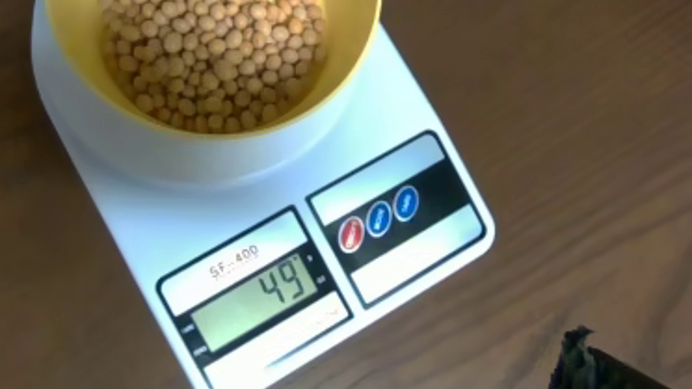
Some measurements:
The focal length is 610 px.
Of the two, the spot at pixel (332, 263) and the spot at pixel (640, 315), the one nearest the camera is the spot at pixel (332, 263).
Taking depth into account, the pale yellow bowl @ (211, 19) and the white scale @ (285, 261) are 0.104 m apart.
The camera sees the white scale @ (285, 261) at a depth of 0.257 m.
